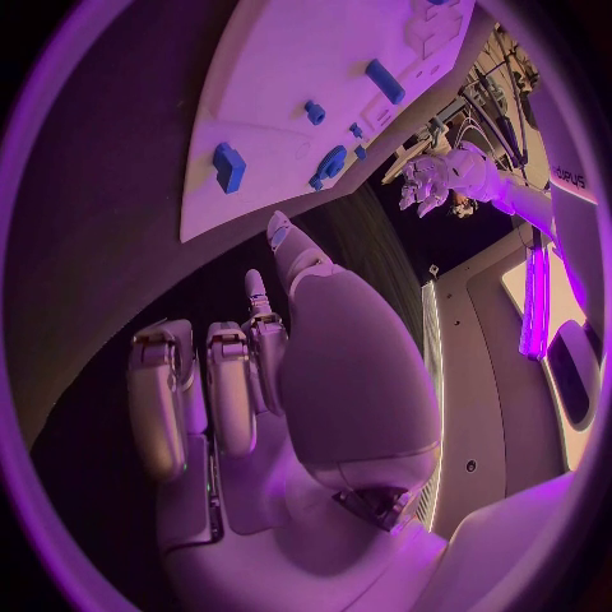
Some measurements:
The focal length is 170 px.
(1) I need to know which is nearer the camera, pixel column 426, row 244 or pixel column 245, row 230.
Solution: pixel column 245, row 230
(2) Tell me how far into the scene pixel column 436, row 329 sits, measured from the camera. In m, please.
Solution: 1.684 meters, roughly.
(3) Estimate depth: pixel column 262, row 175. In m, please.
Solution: Its depth is about 0.167 meters.
